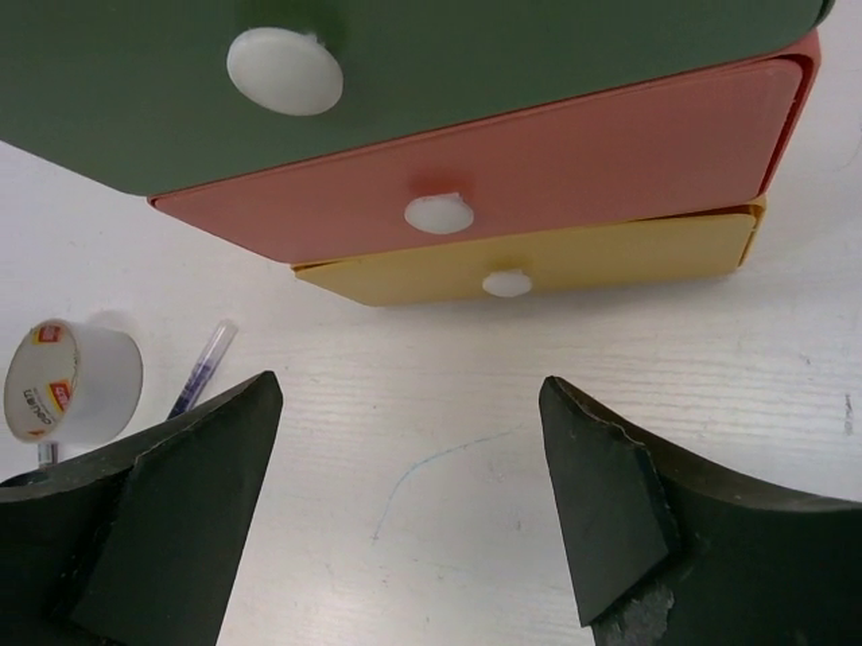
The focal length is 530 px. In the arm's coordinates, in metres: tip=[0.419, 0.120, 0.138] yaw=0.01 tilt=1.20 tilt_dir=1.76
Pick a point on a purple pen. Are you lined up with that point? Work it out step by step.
Purple pen: at (208, 362)
Spot straight below the gripper: (525, 427)
Gap right in the picture: about -0.207 m
Gap up in the picture: about 0.048 m
Picture right, in the arm's axes = (cos(yaw), sin(yaw)) = (cos(0.01), sin(0.01)) = (1.000, 0.010)
Picture up, in the arm's axes = (-sin(yaw), cos(yaw)) = (-0.010, 1.000)
Move = gap right * picture right + gap up * picture up = -0.207 * (1.000, 0.010) + 0.048 * (-0.010, 1.000) = (-0.207, 0.046) m
Target = tip + move = (0.419, 0.120) + (-0.207, 0.046) = (0.212, 0.166) m
Length of the move = sqrt((-0.207)^2 + 0.046^2) = 0.212 m
Lined up (within 0.02 m)? 0.212 >= 0.02, so no
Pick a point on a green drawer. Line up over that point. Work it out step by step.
Green drawer: at (121, 94)
Spot straight below the gripper: (525, 427)
Gap right in the picture: about -0.034 m
Gap up in the picture: about 0.057 m
Picture right, in the arm's axes = (cos(yaw), sin(yaw)) = (cos(0.01), sin(0.01)) = (1.000, 0.010)
Picture up, in the arm's axes = (-sin(yaw), cos(yaw)) = (-0.010, 1.000)
Move = gap right * picture right + gap up * picture up = -0.034 * (1.000, 0.010) + 0.057 * (-0.010, 1.000) = (-0.035, 0.057) m
Target = tip + move = (0.419, 0.120) + (-0.035, 0.057) = (0.384, 0.177) m
Length of the move = sqrt((-0.035)^2 + 0.057^2) = 0.067 m
Already lined up (within 0.02 m)? 0.067 >= 0.02, so no
